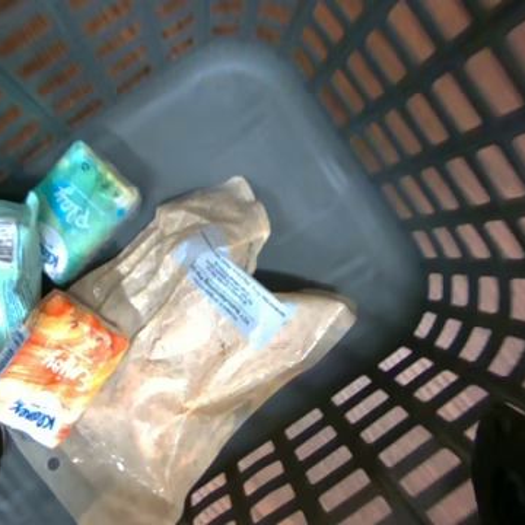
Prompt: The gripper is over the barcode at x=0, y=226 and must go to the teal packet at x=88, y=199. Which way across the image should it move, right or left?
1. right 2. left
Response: 1

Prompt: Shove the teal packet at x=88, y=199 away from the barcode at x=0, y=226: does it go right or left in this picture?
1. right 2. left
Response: 1

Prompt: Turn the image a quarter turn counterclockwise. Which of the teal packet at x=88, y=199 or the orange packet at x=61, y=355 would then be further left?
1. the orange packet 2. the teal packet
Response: 2

